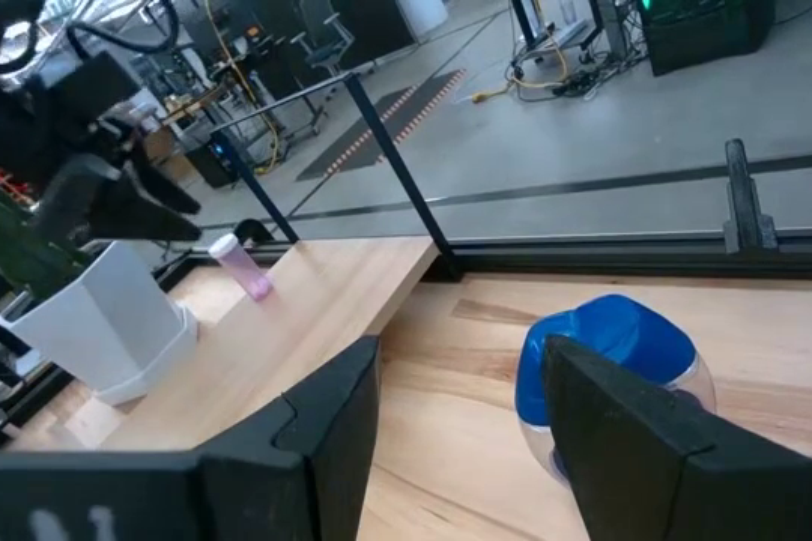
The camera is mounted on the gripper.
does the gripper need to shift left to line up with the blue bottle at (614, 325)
No.
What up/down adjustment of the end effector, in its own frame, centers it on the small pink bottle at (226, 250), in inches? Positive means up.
-2.9
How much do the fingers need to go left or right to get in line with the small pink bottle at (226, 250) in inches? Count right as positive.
-7.0
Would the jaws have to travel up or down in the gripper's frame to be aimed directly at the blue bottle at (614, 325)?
down
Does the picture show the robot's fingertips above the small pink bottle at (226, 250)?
No.
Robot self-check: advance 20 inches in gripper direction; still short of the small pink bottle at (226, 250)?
No.
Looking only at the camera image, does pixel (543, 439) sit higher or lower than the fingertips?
Lower.
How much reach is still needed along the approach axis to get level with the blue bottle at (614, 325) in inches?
2.3
